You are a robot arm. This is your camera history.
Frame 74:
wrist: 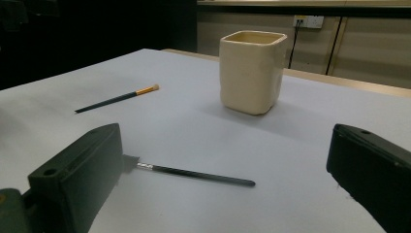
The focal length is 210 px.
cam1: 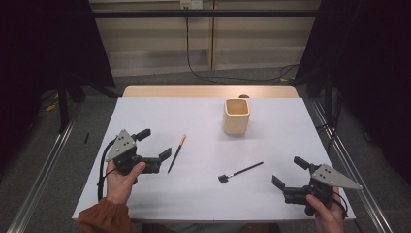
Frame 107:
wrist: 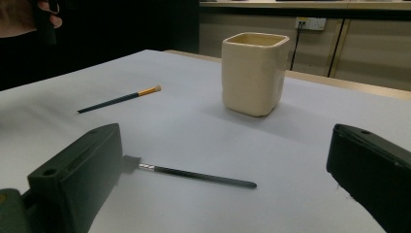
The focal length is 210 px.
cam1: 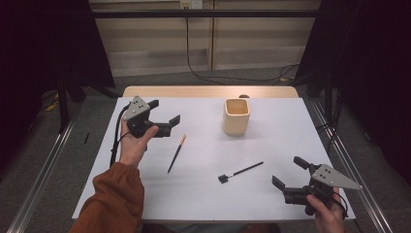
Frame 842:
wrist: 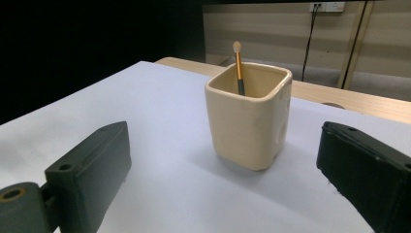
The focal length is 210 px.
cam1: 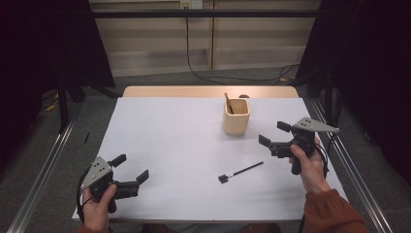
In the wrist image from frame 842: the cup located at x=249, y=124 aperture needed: 10cm
